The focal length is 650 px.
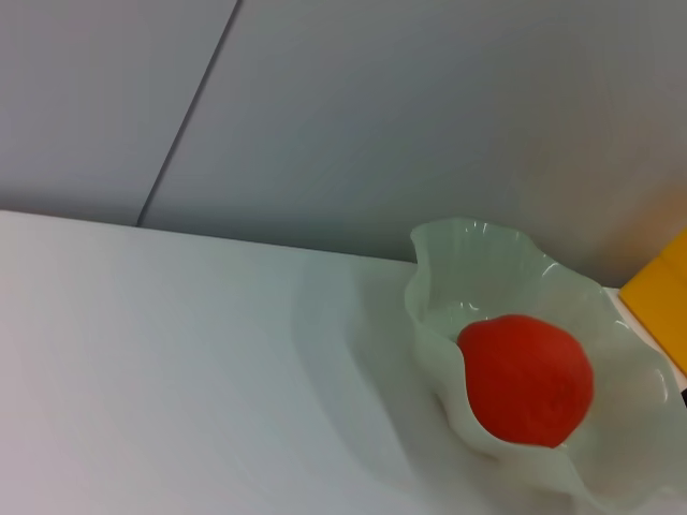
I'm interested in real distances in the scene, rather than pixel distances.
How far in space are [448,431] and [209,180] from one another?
0.663ft

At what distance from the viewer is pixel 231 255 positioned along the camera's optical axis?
1.286ft

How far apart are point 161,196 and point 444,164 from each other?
0.654 ft

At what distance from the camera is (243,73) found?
0.342m

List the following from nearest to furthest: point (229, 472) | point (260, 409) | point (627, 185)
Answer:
1. point (229, 472)
2. point (260, 409)
3. point (627, 185)

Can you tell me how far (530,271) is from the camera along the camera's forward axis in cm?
49.1

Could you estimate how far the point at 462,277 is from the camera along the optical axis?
0.462 meters

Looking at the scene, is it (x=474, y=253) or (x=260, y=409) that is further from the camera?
(x=474, y=253)

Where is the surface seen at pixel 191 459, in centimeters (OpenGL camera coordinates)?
(-6.2, -8.7, -28.4)

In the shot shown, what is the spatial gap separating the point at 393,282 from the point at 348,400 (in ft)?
0.409

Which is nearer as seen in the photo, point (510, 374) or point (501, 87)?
point (510, 374)

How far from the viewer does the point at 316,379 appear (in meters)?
0.355

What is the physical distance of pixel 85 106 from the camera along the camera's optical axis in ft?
1.055

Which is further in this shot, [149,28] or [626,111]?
[626,111]

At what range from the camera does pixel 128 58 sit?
312mm

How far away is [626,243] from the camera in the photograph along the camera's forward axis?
2.179 feet

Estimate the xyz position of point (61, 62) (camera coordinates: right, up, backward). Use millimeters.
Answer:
(-125, 90, -302)

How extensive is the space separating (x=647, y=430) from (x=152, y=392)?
0.309 m

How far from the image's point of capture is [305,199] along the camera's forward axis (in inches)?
16.99

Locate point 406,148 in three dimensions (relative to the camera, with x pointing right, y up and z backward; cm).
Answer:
(4.7, 7.4, -43.5)

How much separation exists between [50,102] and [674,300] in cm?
53.3

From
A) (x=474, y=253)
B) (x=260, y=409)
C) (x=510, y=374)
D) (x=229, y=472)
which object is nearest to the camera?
(x=229, y=472)

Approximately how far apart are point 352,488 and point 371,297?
0.145 meters
